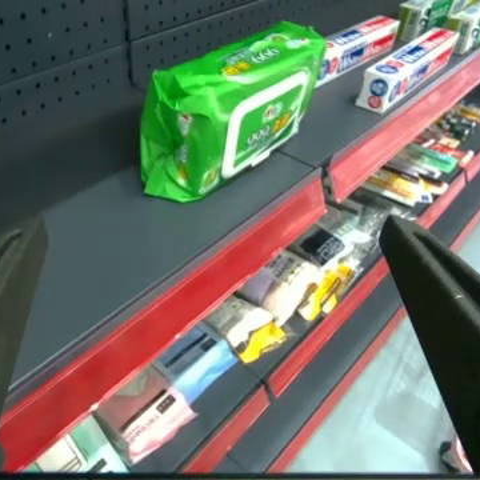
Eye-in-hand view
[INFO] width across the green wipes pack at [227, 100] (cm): 10.6
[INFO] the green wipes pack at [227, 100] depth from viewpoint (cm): 34.6
